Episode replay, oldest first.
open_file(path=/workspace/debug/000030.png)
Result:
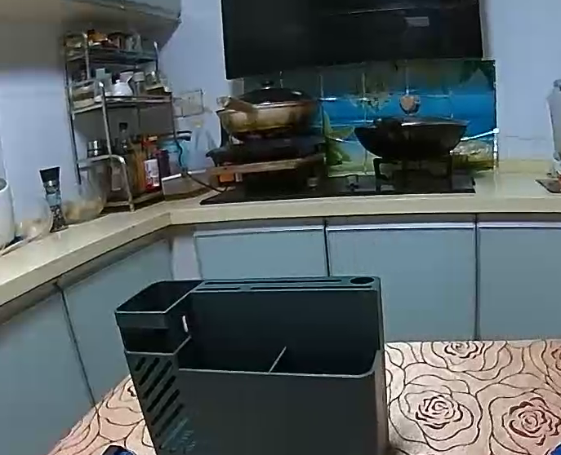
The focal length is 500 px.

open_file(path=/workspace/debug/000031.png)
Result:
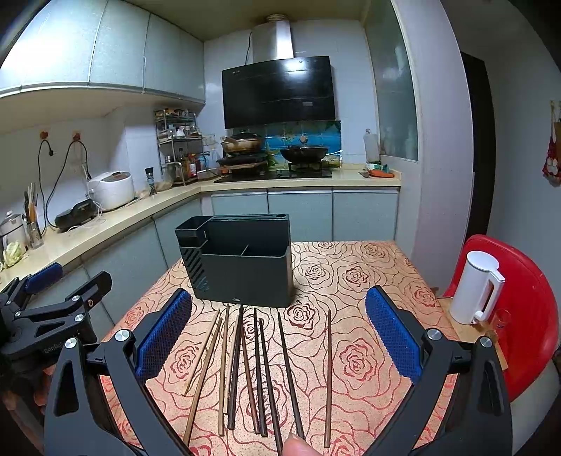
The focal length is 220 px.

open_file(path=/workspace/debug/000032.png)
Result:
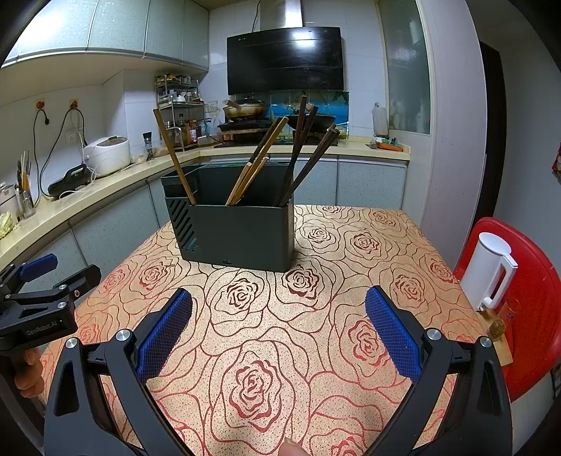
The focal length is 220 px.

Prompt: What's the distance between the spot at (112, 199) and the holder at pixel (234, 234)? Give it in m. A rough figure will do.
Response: 0.7 m

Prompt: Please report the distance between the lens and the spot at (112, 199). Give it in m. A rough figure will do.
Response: 0.6 m

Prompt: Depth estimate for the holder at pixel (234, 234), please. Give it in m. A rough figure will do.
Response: 0.3 m

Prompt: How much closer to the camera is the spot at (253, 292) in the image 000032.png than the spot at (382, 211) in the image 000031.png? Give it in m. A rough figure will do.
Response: 0.8 m

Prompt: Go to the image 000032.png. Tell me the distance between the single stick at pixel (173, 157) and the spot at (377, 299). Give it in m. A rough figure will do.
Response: 0.3 m

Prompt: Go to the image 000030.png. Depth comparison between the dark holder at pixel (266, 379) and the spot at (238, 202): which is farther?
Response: the spot at (238, 202)

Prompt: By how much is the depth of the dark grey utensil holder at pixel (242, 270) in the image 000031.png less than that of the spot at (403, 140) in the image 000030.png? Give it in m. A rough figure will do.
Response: 0.9 m

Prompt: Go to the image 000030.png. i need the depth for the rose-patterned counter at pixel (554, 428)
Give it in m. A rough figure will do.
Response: 0.4 m

